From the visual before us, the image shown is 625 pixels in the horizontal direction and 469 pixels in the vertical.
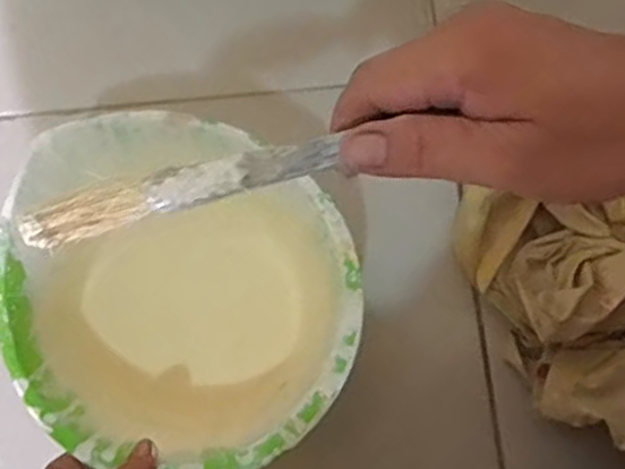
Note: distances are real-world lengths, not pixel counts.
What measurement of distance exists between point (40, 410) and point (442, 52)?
335mm

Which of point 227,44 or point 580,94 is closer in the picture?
point 580,94

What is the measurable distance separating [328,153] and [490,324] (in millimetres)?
361

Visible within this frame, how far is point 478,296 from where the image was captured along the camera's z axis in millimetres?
587

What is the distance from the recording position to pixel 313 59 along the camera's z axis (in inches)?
24.86

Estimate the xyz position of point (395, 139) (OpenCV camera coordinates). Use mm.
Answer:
(28, -33, 254)

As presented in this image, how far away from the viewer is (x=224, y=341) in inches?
21.58

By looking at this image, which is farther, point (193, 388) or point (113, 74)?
point (113, 74)

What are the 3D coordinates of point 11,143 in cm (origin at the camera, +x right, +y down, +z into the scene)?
(-25.9, -7.8, 60.6)

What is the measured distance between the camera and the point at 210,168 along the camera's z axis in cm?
23.2

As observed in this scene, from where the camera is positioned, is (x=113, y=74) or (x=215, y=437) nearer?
(x=215, y=437)

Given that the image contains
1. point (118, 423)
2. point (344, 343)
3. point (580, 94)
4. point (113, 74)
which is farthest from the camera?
point (113, 74)

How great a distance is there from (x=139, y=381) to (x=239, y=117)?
227mm

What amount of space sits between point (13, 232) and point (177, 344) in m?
0.152

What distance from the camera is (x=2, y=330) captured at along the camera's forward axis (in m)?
0.450

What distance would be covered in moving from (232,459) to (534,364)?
246mm

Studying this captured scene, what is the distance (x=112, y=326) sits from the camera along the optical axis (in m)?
0.549

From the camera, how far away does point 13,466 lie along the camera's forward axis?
0.564 metres

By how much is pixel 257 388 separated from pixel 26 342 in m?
0.163

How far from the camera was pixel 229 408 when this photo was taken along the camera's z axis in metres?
0.522

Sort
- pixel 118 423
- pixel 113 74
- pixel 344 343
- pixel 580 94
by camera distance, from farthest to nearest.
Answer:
pixel 113 74 → pixel 118 423 → pixel 344 343 → pixel 580 94

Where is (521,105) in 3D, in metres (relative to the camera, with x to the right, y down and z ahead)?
(0.067, -0.042, 0.240)

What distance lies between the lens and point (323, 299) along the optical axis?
0.538m
